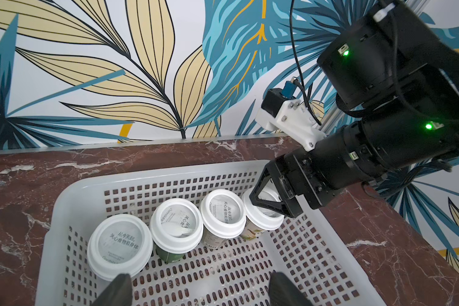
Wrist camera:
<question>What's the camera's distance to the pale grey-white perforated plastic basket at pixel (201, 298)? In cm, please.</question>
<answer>29.2 centimetres, roughly.</answer>
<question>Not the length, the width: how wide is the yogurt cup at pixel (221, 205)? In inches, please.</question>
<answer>Somewhere near 2.6 inches.</answer>
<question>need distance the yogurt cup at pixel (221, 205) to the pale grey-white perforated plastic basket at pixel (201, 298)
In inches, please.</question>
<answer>Straight line: 4.9 inches.</answer>
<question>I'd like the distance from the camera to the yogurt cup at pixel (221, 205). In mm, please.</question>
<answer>Close to 318 millimetres.</answer>
